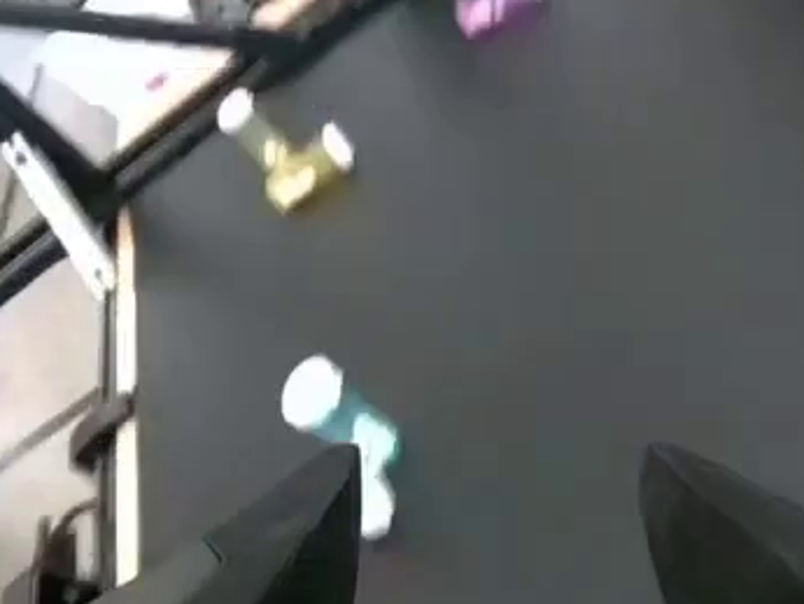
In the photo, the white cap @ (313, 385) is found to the left of the gripper.
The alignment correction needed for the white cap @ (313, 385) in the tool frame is 6.1 cm left and 7.9 cm down.
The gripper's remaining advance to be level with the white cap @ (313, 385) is 20.8 cm.
